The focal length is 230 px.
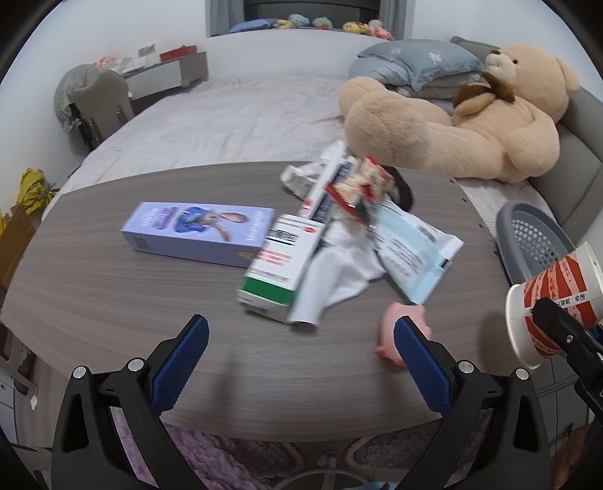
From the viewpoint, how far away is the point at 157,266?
0.627 feet

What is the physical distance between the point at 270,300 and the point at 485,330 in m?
0.195

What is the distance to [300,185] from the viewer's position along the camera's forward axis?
24.0cm

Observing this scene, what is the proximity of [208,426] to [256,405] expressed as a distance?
3.8cm

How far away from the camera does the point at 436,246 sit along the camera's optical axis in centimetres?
17.1

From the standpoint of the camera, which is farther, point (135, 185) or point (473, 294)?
point (135, 185)

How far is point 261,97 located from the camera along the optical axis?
878mm

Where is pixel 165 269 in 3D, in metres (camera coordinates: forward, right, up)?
(0.190, -0.128, -0.016)

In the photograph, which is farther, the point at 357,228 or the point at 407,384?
the point at 357,228

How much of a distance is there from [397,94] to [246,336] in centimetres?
45.7

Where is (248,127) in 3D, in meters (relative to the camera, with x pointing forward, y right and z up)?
(0.620, -0.163, 0.381)

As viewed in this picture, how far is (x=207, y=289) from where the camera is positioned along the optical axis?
0.179 meters

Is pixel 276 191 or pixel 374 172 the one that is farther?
pixel 276 191

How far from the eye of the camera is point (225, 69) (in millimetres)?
1237

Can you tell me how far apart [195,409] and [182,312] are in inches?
3.07

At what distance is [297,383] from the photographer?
5.41 inches

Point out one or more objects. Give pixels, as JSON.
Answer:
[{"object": "table", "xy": [94, 294]}]

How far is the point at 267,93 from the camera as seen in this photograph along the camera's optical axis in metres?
0.921
